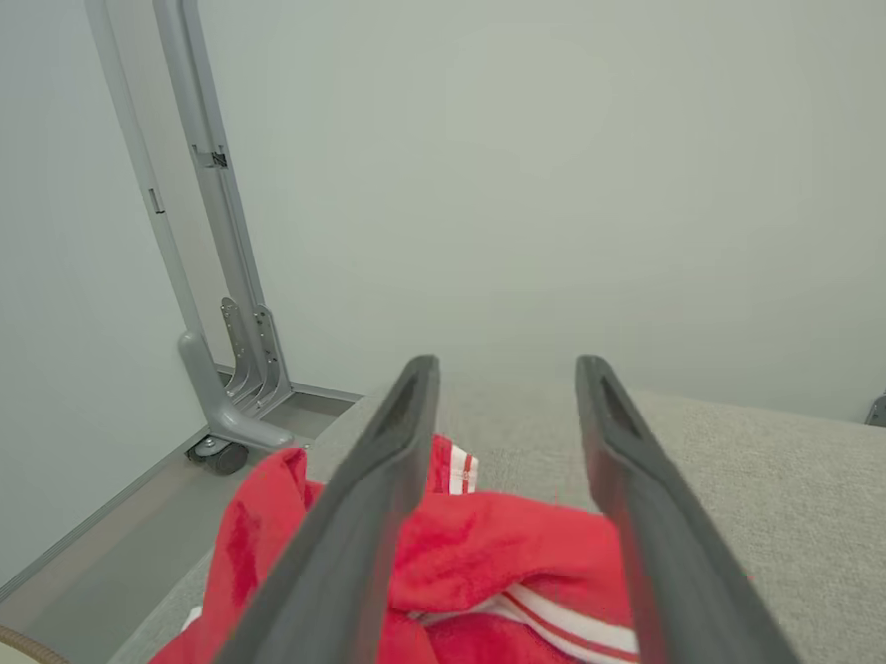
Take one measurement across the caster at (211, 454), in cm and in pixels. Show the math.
True size ~ 8.9 cm
Endpoints: (189, 449), (244, 463)
Size in the image = sqrt((244 - 189)**2 + (463 - 449)**2) = 57 px
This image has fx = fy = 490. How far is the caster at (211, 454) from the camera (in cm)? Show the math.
Depth = focal length * true size / size in the image = 490 * 8.9 / 57 = 76.5 cm
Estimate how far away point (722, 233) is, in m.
0.585
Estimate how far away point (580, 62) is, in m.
0.550
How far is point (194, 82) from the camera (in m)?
0.677
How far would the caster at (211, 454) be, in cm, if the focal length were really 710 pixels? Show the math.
Depth = focal length * true size / size in the image = 710 * 8.9 / 57 = 110.9 cm
